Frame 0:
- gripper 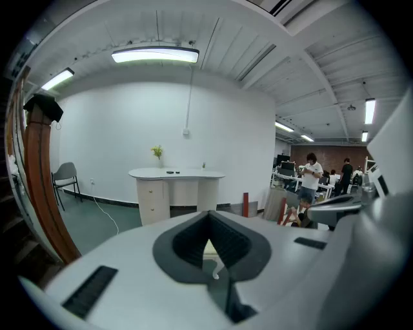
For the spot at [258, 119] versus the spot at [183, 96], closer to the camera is the spot at [183, 96].
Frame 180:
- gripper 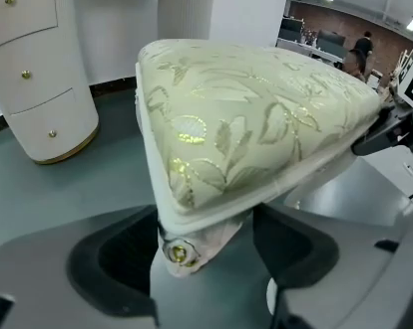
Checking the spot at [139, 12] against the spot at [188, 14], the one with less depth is the spot at [188, 14].
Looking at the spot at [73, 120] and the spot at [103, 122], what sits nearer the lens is the spot at [73, 120].
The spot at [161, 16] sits 47 centimeters from the camera.
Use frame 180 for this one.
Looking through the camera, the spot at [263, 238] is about 9 centimeters away.
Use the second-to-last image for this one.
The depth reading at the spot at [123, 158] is 122 centimeters.
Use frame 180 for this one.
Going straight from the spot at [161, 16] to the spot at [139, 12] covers 29 centimeters.
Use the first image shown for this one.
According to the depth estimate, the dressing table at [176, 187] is 149 centimeters from the camera.
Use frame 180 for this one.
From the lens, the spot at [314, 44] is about 213 centimeters away.
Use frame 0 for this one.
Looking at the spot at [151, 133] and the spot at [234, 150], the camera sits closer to the spot at [151, 133].
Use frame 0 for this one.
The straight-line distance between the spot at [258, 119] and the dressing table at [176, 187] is 199 centimeters.
